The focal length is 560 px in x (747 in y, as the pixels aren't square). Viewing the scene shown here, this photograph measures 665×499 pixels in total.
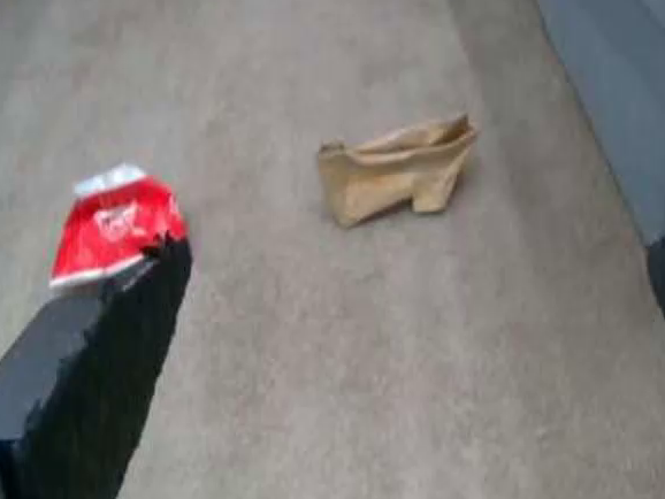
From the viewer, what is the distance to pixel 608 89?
0.603 meters

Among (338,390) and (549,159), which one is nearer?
(338,390)

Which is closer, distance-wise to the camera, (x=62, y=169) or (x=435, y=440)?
(x=435, y=440)

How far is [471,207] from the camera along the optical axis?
643mm

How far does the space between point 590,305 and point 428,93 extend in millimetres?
341

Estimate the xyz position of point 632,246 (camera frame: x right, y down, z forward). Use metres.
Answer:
(0.315, -0.002, 0.566)

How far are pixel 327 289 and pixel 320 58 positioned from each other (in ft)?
1.233

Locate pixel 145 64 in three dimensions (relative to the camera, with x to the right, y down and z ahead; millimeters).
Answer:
(-316, -237, 990)

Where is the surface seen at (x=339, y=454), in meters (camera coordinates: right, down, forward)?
(0.008, 0.139, 0.507)

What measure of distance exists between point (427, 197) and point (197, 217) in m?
0.296

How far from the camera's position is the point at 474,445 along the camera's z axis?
483 mm

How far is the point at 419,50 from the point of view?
84.9cm

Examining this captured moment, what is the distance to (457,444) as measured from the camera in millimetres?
488

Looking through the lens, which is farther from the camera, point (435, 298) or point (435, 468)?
point (435, 298)

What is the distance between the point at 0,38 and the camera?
1.164 metres

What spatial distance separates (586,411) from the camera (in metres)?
0.478

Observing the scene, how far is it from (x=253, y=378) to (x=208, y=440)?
62 millimetres

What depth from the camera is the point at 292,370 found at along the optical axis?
569 mm

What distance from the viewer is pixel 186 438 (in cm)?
55.0

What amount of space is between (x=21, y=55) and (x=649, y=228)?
1094 millimetres

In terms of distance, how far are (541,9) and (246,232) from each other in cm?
50.1

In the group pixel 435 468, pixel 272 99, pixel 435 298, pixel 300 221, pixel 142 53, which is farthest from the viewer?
pixel 142 53

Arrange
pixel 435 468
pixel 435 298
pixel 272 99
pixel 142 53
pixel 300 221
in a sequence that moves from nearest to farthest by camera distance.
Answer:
pixel 435 468, pixel 435 298, pixel 300 221, pixel 272 99, pixel 142 53
